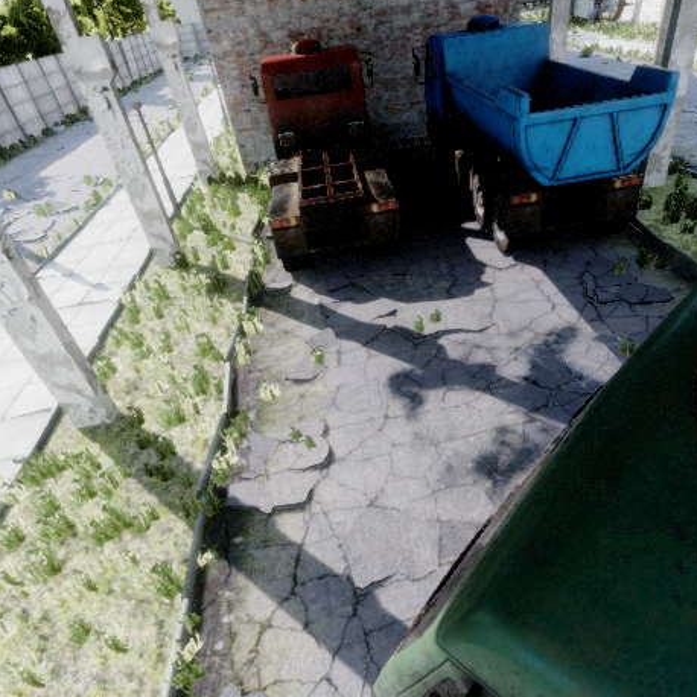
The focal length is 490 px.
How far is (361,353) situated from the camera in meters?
8.68

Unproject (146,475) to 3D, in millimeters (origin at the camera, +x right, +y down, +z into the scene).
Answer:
(-2844, 1850, 7114)

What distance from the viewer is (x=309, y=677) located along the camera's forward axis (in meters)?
4.50

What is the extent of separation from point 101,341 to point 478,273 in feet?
26.2

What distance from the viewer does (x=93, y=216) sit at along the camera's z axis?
17.8 metres

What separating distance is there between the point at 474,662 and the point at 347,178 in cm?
1231

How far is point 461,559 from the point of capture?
2409 millimetres

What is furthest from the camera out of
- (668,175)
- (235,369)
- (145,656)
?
(668,175)

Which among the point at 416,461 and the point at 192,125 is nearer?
the point at 416,461

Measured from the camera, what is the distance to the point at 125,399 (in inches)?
344

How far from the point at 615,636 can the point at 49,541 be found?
7.02 m

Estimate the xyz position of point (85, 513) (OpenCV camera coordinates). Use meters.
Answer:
(-3.31, 2.14, 6.38)

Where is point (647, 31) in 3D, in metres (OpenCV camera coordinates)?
(20.19, -21.14, 32.60)

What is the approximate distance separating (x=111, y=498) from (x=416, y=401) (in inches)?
177

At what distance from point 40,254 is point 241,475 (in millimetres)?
12022

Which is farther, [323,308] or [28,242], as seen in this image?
[28,242]

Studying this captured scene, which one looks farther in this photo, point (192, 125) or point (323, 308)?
point (192, 125)

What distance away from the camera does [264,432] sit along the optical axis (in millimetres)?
7427

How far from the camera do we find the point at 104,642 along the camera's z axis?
4956mm

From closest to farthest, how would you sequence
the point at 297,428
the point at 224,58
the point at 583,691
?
the point at 583,691
the point at 297,428
the point at 224,58

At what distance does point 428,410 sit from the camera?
7.22 meters

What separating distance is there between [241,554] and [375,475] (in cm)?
190

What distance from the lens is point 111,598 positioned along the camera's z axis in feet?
18.3
